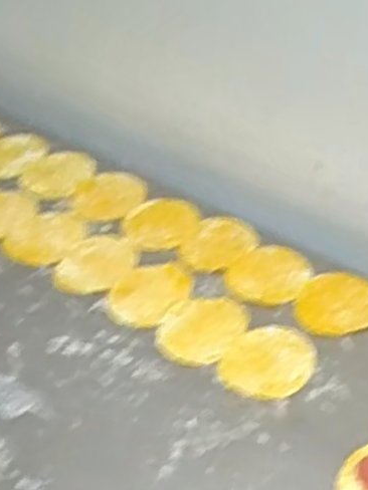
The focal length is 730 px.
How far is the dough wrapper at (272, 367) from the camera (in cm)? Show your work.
Edges: (216, 364), (317, 364)
Physical size ~ 9.4 cm
Size in pixels = 317 - 216 = 101 px
Distance from the camera = focal length * physical size / size in pixels = 730 * 9.4 / 101 = 67.9 cm
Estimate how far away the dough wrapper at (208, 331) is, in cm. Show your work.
Edges: (156, 329), (247, 329)
Physical size ~ 9.0 cm
Size in pixels = 247 - 156 = 91 px
Distance from the camera = focal length * physical size / size in pixels = 730 * 9.0 / 91 = 72.2 cm
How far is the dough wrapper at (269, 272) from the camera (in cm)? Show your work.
Edges: (223, 273), (313, 273)
Physical size ~ 9.5 cm
Size in pixels = 313 - 223 = 90 px
Distance from the camera = focal length * physical size / size in pixels = 730 * 9.5 / 90 = 77.1 cm
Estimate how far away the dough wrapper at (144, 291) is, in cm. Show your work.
Edges: (116, 322), (180, 266)
Physical size ~ 8.8 cm
Size in pixels = sqrt((180 - 116)**2 + (322 - 266)**2) = 85 px
Distance from the camera = focal length * physical size / size in pixels = 730 * 8.8 / 85 = 75.6 cm
